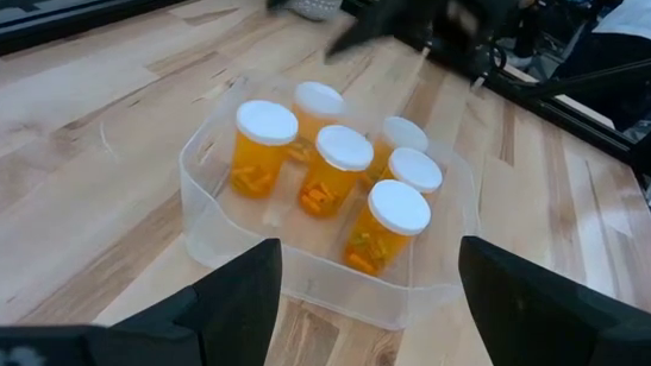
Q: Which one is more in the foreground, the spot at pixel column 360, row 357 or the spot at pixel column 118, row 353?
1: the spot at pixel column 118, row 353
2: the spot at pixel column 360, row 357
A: 1
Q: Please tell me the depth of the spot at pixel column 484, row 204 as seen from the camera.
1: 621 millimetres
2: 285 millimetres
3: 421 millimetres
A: 3
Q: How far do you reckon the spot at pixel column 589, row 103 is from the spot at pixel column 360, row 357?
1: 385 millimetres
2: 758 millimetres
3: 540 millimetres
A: 2
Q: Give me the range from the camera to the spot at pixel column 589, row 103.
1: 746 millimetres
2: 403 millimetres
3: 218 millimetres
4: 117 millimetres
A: 1
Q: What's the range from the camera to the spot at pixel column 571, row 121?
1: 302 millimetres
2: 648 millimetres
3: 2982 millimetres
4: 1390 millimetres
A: 2
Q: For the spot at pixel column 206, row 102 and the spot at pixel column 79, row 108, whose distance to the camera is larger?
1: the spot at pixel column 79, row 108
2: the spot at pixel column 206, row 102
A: 2
